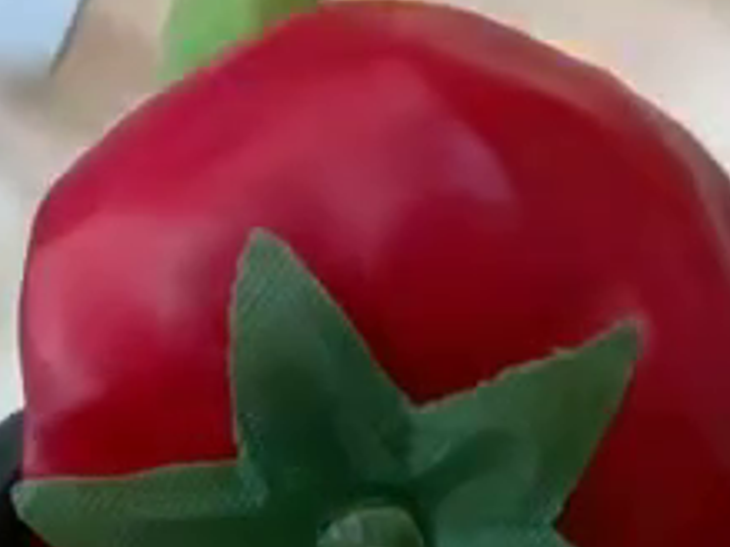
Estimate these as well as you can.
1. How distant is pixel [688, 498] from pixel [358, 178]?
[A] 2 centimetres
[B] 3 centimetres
[B]
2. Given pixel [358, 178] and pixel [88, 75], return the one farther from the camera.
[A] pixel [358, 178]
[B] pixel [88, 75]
[B]
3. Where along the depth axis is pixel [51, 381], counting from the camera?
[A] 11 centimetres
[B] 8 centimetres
[B]
